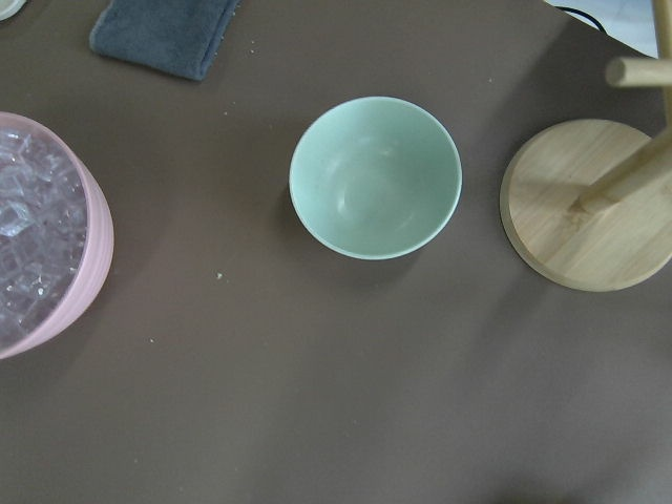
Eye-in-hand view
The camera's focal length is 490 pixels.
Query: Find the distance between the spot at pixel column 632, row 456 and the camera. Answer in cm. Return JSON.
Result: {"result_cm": 37.7}
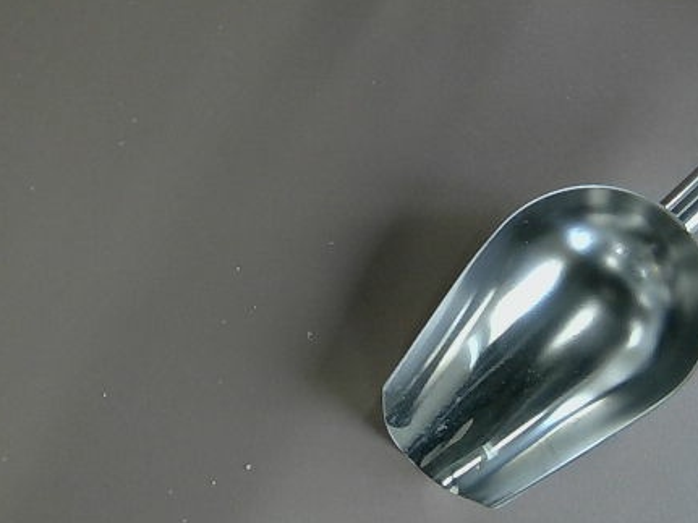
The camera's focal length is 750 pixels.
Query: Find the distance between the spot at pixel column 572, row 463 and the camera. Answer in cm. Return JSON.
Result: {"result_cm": 32.8}
